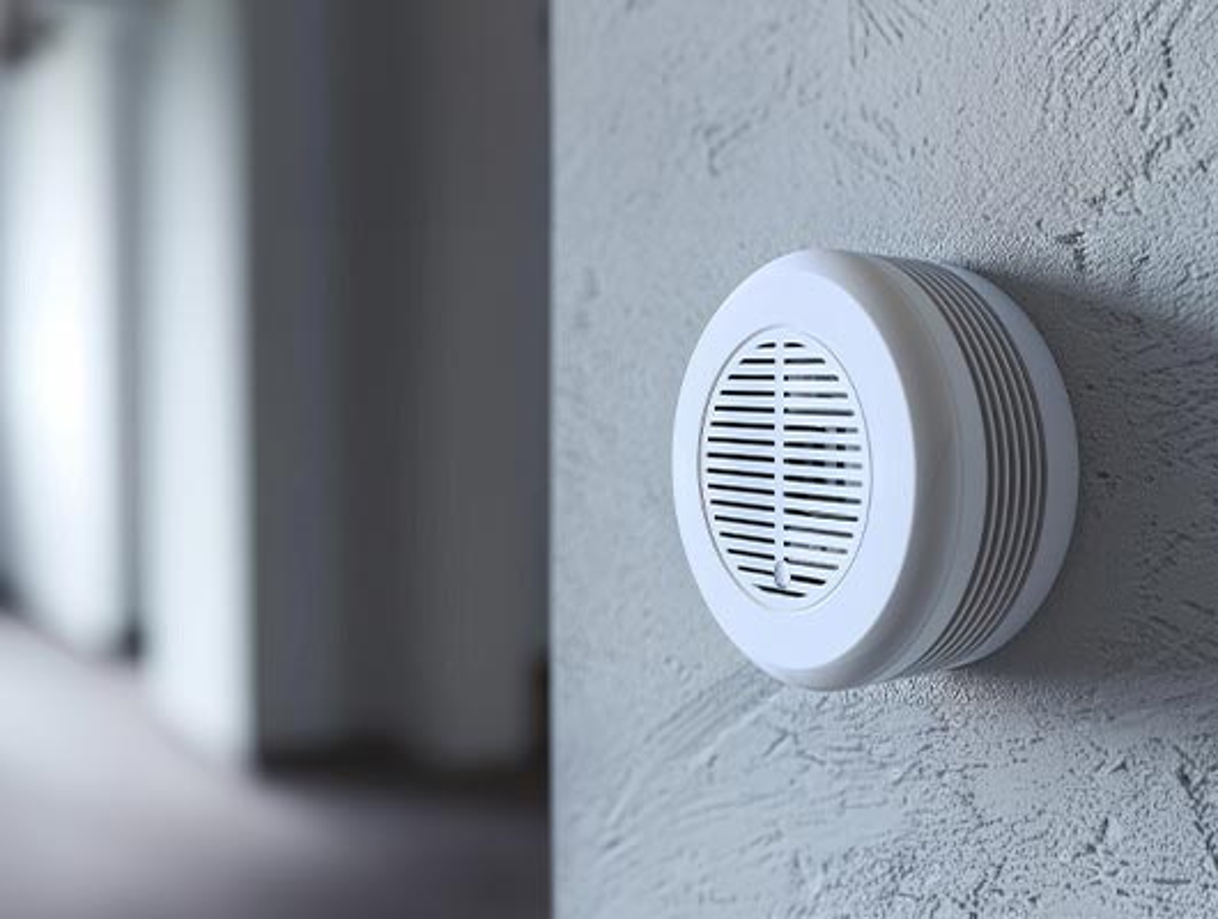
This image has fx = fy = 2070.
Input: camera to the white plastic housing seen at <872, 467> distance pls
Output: Roughly 48.6 cm.
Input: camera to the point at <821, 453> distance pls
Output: Roughly 50.3 cm.
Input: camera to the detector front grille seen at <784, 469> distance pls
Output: Roughly 51.2 cm.
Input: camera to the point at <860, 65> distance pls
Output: Roughly 55.7 cm.
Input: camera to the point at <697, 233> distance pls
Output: Roughly 61.4 cm.
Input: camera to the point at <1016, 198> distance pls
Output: Roughly 51.4 cm.
